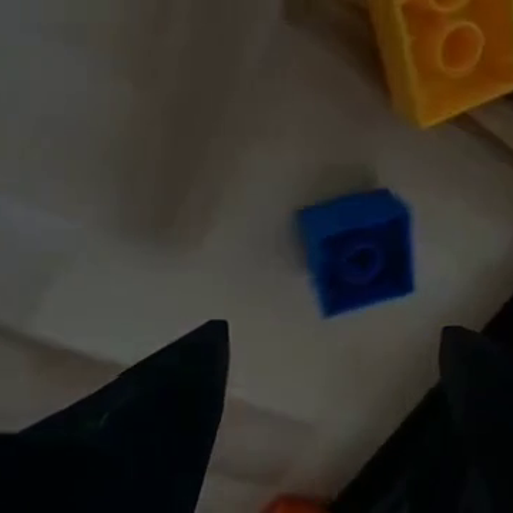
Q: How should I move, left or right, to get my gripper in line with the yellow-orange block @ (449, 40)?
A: right
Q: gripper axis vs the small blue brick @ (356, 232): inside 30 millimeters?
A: yes
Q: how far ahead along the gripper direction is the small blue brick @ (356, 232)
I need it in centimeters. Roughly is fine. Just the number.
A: 4
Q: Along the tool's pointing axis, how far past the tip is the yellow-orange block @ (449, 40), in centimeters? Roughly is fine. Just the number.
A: 4
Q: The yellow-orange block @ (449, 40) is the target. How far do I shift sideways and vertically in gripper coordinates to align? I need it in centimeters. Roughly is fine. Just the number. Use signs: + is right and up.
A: (3, 7)
